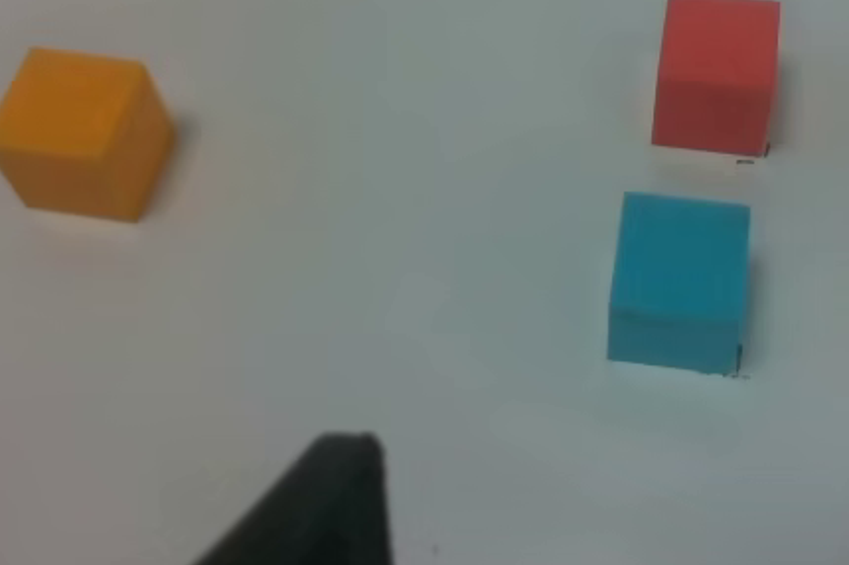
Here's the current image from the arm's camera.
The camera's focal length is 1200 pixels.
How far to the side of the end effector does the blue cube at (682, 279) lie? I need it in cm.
3.4 centimetres right
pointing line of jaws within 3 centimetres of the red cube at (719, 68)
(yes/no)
No
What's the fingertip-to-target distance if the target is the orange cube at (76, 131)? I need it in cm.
Roughly 32.5 centimetres
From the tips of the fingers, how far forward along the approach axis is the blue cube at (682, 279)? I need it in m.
Roughly 0.228 metres
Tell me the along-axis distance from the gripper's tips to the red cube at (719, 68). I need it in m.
Roughly 0.293 metres
